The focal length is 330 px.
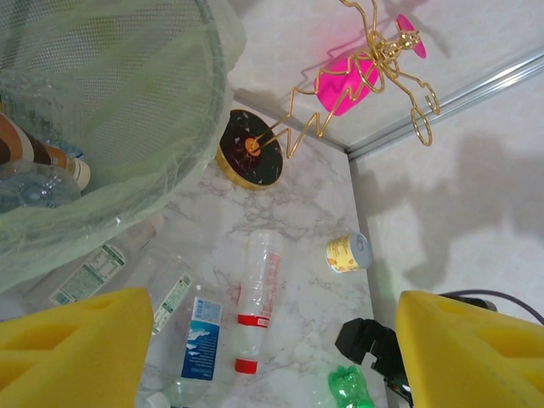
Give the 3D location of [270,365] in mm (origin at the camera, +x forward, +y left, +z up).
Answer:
(510, 0, -250)

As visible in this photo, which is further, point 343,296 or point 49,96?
point 343,296

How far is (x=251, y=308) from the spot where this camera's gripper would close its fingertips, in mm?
394

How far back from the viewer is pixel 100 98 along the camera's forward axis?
1.022 feet

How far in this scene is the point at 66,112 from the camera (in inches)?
12.77

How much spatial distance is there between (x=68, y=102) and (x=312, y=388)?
539 mm

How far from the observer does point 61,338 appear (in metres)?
0.072

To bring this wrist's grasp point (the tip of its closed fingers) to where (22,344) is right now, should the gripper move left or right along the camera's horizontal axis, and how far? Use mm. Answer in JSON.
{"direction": "left", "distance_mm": 52}

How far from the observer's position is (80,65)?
30.4 cm

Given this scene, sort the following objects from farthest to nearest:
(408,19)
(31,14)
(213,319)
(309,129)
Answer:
(309,129)
(408,19)
(213,319)
(31,14)

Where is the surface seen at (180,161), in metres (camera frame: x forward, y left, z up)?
(0.172, 0.047, 0.021)

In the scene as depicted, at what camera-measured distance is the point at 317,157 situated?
2.566 ft

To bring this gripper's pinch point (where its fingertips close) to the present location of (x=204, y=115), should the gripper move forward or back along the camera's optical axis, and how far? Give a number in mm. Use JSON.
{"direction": "forward", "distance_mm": 102}

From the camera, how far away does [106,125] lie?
0.318m

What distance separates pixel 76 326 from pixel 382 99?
30.07 inches

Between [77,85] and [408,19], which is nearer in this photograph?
[77,85]

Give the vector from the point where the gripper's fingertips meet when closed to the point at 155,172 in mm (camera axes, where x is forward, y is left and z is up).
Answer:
(67, 57, 45)

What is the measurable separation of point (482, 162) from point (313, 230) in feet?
1.251

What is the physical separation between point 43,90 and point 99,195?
22.8cm

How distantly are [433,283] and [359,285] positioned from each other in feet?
0.522

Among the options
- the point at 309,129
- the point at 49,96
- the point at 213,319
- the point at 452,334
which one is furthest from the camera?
the point at 309,129

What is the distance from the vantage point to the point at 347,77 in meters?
0.544

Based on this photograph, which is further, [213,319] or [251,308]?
[251,308]

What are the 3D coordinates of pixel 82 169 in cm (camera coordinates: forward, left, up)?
(30.8, 17.6, 3.1)

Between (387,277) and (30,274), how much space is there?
783 millimetres

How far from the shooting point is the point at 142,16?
25.1 cm

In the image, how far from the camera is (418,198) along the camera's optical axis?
777 millimetres
